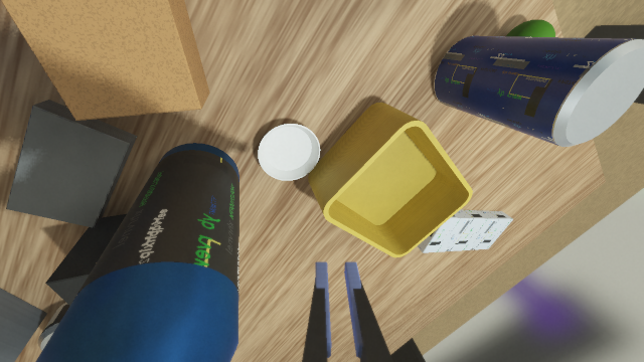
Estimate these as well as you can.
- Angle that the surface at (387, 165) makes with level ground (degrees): 0
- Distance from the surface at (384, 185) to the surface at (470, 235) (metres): 0.217
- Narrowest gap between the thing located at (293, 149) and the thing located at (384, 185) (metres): 0.007
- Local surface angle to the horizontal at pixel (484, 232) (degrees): 0
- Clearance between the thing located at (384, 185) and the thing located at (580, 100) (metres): 0.042
